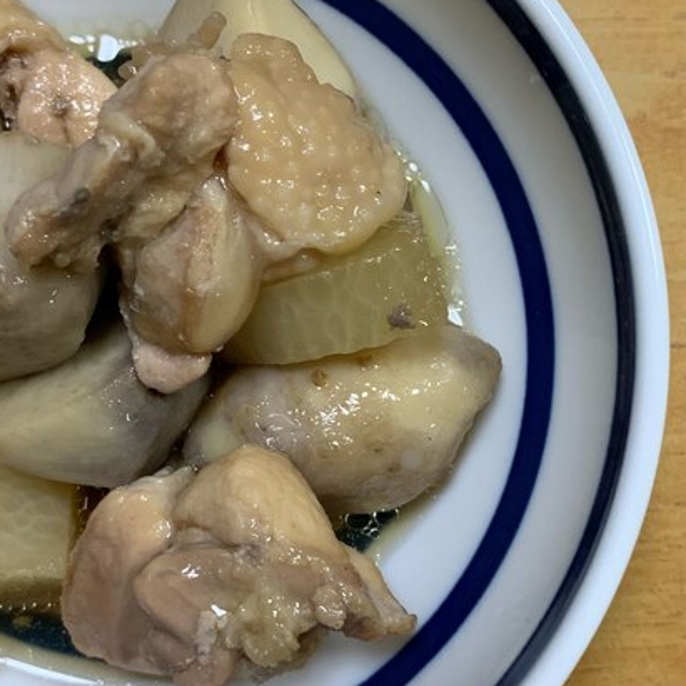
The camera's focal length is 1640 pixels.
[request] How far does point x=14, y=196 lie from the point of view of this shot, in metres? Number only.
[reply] 0.217
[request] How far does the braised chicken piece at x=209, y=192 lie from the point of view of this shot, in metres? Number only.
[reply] 0.220
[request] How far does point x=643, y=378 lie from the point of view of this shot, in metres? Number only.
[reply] 0.215
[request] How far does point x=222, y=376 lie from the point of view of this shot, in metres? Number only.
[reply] 0.245
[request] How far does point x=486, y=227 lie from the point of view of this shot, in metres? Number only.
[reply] 0.248
